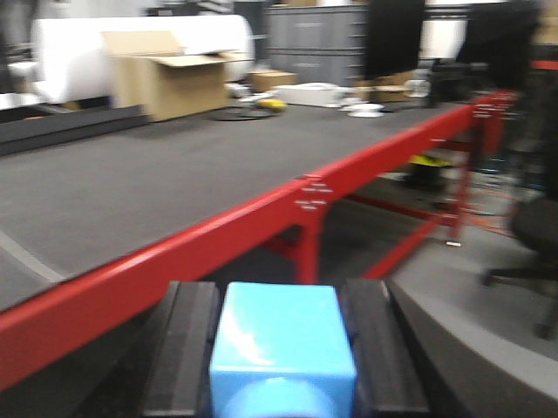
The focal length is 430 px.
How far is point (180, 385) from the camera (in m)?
0.082
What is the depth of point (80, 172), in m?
1.191
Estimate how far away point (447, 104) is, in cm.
186.2
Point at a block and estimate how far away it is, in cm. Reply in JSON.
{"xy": [283, 336], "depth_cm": 9.7}
